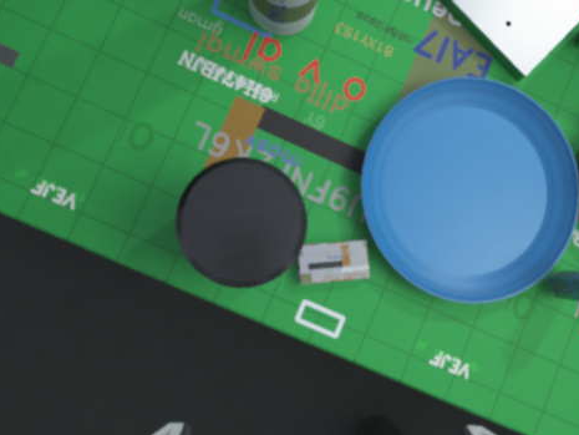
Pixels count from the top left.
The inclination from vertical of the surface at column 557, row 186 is 63 degrees.
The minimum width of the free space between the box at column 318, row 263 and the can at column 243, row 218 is 0.6 centimetres.
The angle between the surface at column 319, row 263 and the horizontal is 0 degrees.
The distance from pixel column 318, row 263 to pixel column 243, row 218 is 11.9 centimetres.
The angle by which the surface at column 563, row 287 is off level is 90 degrees.
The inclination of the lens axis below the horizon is 83 degrees.
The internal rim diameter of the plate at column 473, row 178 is 17.5 centimetres.
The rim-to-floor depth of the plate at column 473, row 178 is 1.1 centimetres.
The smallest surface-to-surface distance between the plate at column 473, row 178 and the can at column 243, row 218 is 5.6 centimetres.
